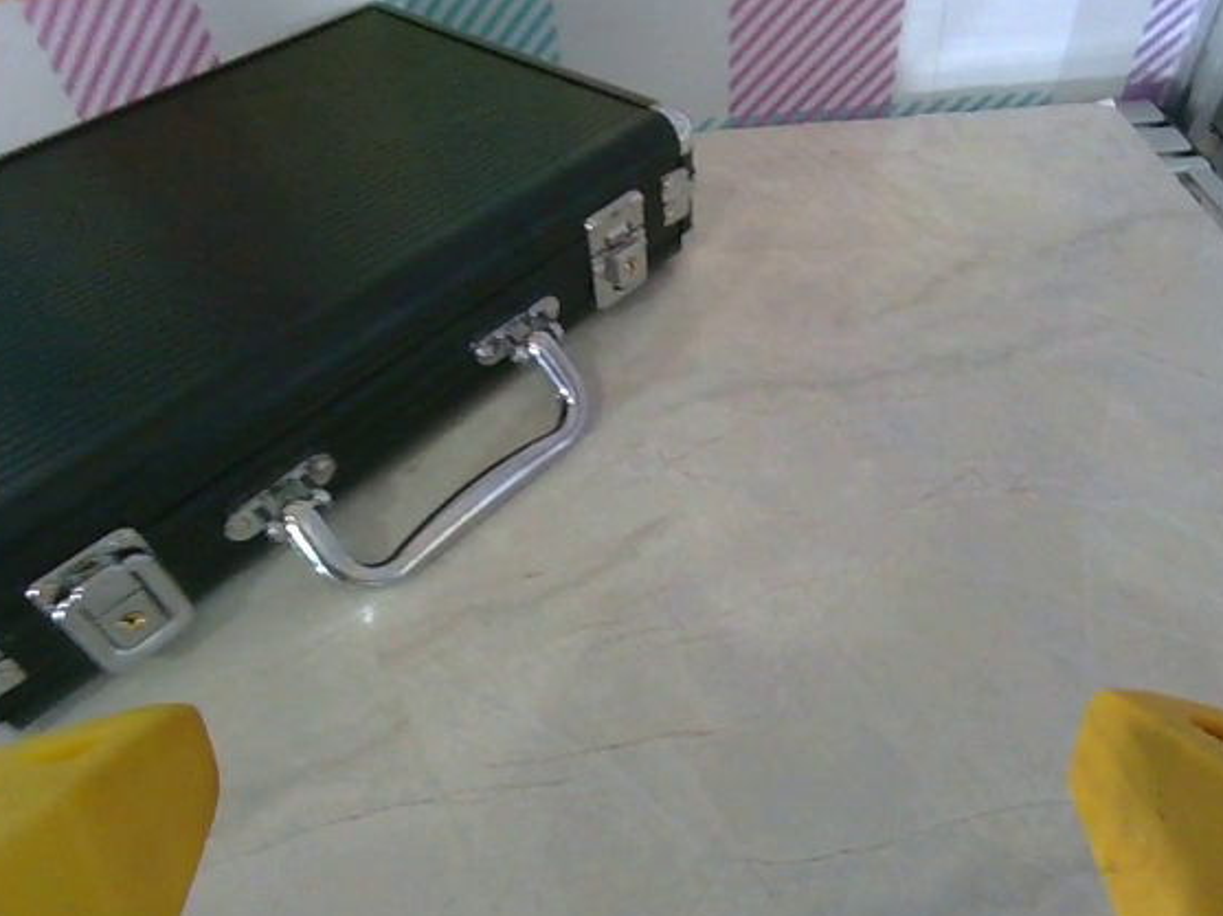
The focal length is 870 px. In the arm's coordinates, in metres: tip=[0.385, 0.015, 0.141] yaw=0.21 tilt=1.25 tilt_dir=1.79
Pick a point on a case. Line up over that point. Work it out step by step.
Case: pixel (222, 266)
Spot straight below the gripper: below the image
Offset right in the image ≈ -0.134 m
Offset up in the image ≈ 0.190 m
Image right, in the arm's axes = (cos(yaw), sin(yaw)) = (cos(0.21), sin(0.21)) = (0.978, 0.208)
Image up, in the arm's axes = (-sin(yaw), cos(yaw)) = (-0.208, 0.978)
Move = offset right * image right + offset up * image up = -0.134 * (0.978, 0.208) + 0.190 * (-0.208, 0.978) = (-0.171, 0.158) m
New position = tip + move = (0.385, 0.015) + (-0.171, 0.158) = (0.214, 0.173) m
Distance to move = sqrt((-0.171)^2 + 0.158^2) = 0.233 m
Lined up to begin with (within 0.02 m)? 0.233 >= 0.02, so no
